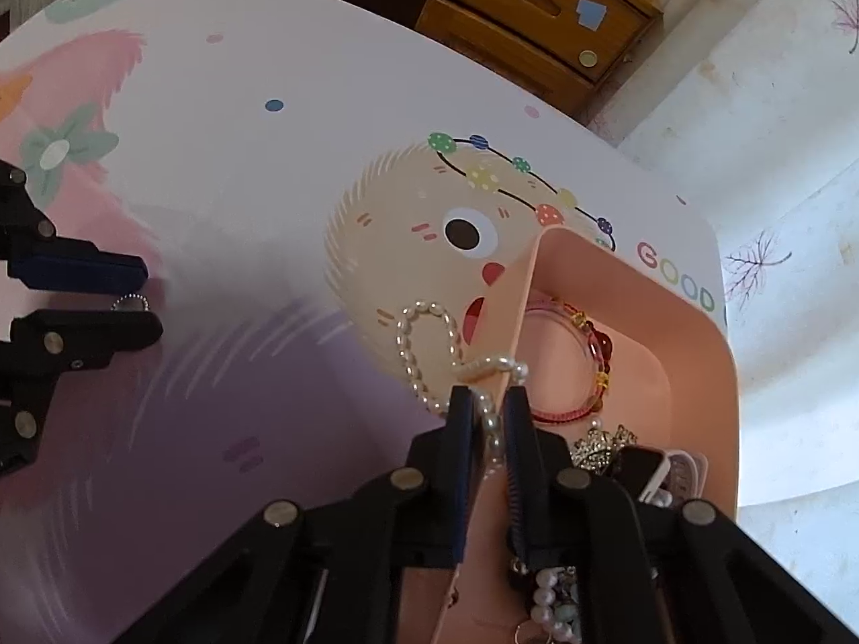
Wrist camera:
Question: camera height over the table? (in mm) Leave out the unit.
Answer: 153

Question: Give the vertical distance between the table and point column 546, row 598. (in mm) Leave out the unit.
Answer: 25

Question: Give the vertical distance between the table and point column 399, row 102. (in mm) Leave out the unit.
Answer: 0

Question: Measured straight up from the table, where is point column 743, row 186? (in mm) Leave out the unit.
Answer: 44

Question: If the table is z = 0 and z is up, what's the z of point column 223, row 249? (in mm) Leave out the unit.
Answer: 0

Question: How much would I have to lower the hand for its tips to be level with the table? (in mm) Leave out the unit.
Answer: 36

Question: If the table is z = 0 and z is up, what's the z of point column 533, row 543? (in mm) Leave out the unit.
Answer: 86

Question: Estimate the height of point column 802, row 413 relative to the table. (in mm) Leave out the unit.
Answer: 50

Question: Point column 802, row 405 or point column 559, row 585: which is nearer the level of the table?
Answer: point column 559, row 585

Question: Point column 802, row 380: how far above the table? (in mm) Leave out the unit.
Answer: 55

